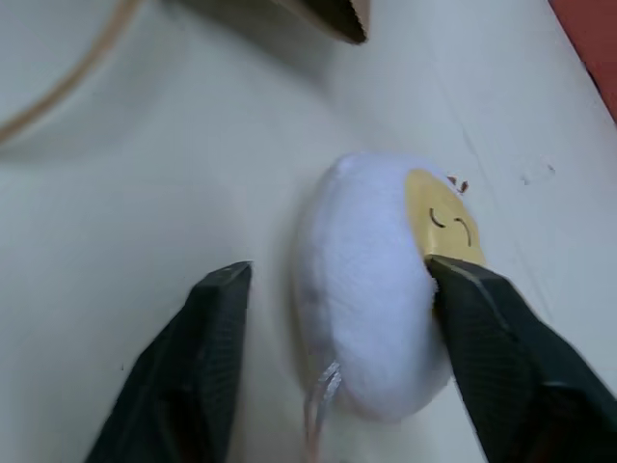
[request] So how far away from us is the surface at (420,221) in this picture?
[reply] 4.1 in
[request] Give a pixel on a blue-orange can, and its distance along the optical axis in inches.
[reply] blue-orange can not found
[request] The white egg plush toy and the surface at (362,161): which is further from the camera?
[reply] the surface at (362,161)
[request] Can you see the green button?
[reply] nope
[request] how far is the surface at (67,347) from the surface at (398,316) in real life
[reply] 2.9 in
